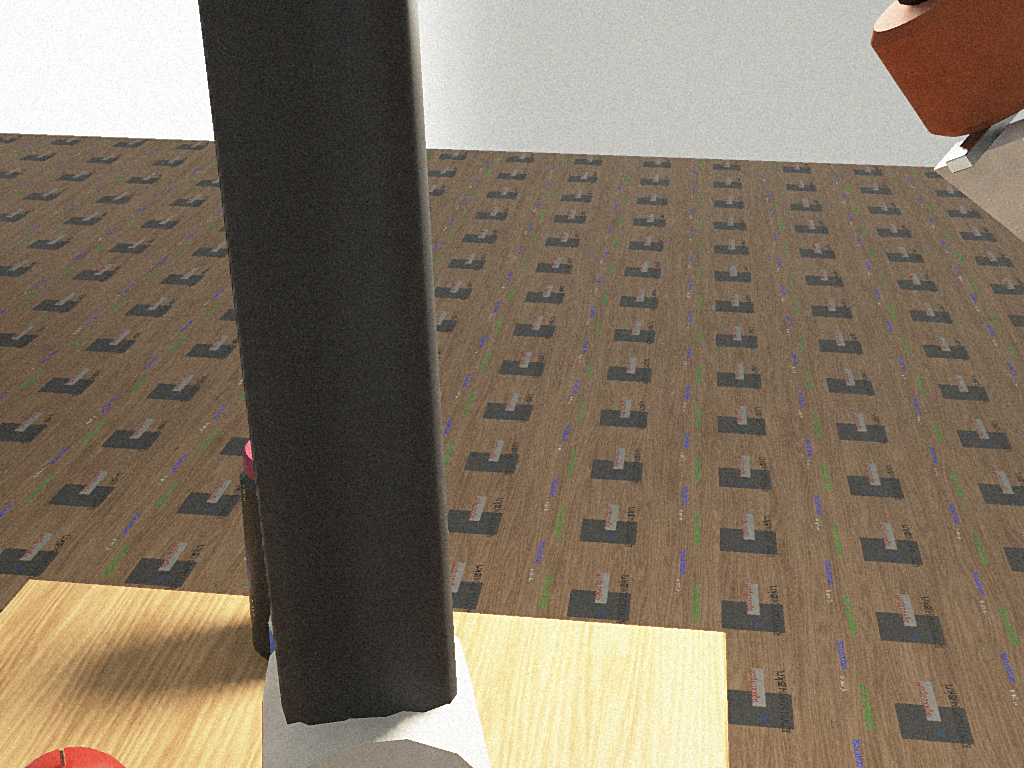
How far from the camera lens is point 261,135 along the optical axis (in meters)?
0.492

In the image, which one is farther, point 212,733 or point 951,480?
point 951,480

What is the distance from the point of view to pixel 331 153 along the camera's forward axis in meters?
0.492

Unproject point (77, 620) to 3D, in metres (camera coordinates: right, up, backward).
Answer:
(-0.315, -0.171, -1.001)

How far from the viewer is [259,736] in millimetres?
879

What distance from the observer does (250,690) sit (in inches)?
36.38

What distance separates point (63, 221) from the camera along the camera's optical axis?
4.387 metres

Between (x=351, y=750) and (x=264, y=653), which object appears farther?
(x=264, y=653)

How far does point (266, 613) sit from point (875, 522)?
1872 millimetres

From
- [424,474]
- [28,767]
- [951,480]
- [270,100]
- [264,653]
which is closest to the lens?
[270,100]

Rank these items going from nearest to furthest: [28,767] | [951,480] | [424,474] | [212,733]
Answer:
1. [424,474]
2. [28,767]
3. [212,733]
4. [951,480]

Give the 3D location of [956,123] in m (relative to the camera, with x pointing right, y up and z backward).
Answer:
(0.182, 0.106, -0.565)

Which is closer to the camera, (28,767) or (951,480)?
(28,767)

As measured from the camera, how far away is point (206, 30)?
1.614 feet

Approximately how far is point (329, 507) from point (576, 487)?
2187 millimetres

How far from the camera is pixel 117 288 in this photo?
379.6 centimetres

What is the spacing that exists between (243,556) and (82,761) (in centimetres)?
173.4

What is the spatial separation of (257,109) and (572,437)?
2462 mm

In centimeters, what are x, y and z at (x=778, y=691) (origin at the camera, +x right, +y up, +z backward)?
(40.5, -46.8, -210.2)

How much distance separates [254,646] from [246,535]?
0.291 ft

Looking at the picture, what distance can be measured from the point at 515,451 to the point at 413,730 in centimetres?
228.5

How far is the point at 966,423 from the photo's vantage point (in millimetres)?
3011

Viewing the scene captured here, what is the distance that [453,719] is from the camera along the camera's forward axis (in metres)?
0.606
